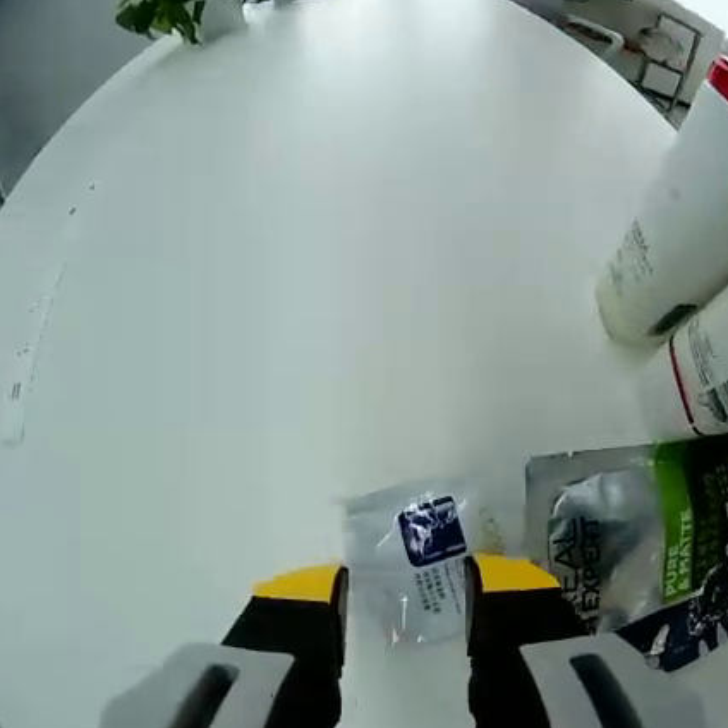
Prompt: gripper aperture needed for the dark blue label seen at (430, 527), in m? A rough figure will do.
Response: That'd be about 0.02 m.

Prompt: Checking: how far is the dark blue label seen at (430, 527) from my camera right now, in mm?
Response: Somewhere near 129 mm.

